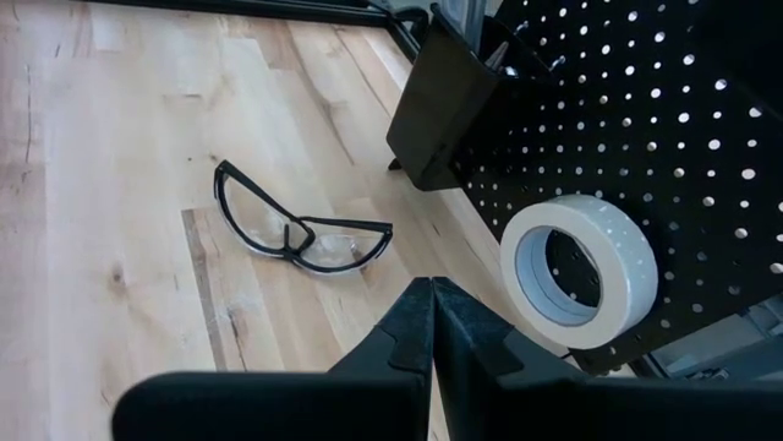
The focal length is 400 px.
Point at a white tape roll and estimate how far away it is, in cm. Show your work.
Pixel: (580, 326)
Edge pixels: (545, 202), (613, 338)
Span in pixels = √((613 − 545)² + (338 − 202)²) = 152 px
Real span ≈ 10.8 cm
Depth = focal length × real span / span in pixels = 400 × 10.8 / 152 = 28.4 cm
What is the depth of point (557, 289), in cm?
33.1
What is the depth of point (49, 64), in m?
0.386
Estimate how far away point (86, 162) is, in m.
0.334
